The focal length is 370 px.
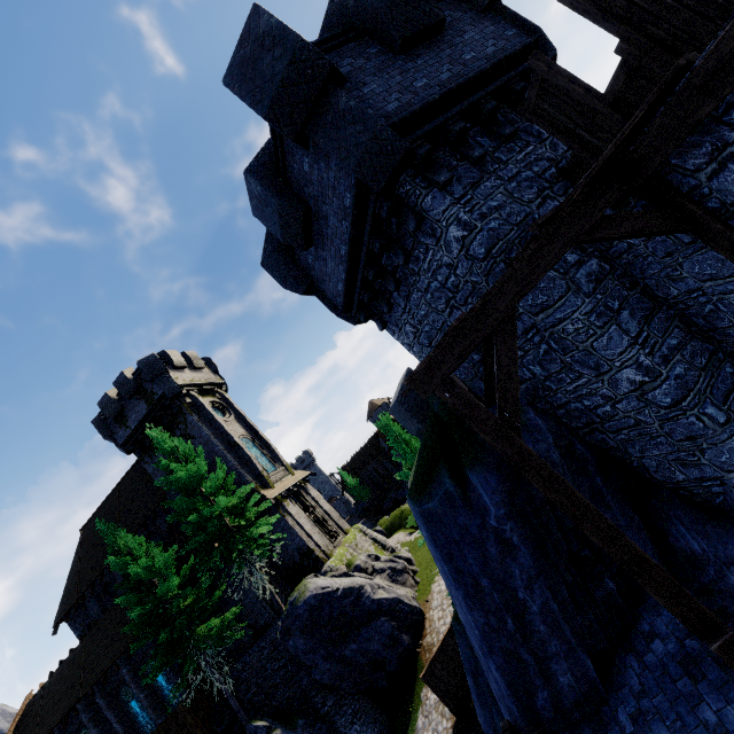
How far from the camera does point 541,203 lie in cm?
666

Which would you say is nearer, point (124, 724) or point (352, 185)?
point (352, 185)

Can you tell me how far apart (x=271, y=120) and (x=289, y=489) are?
2559 cm

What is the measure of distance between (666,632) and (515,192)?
7.33 metres

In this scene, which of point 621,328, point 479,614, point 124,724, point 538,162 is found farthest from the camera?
point 124,724

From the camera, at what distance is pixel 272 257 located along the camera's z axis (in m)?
11.3

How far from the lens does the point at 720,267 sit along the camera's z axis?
4.55 m

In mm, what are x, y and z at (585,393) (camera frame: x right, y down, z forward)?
(4007, 494, 6730)

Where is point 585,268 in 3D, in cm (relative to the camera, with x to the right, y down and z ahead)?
(369, -165, 619)

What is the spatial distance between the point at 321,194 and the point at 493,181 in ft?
11.3

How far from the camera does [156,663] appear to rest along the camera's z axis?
1817cm

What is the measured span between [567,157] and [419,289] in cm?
380

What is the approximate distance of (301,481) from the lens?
1185 inches

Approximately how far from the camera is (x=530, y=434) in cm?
670

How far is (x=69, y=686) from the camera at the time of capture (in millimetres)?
26438

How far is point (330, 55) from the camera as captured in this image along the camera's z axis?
6805mm

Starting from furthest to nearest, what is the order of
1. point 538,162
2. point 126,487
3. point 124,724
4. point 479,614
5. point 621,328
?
point 126,487 > point 124,724 > point 538,162 > point 479,614 > point 621,328

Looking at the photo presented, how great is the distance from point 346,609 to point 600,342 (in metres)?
19.6

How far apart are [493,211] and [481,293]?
4.68ft

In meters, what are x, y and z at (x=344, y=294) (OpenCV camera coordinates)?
(-0.61, -1.98, 9.97)

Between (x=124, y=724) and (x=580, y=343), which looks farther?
(x=124, y=724)

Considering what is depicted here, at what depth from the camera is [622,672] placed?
17.6ft
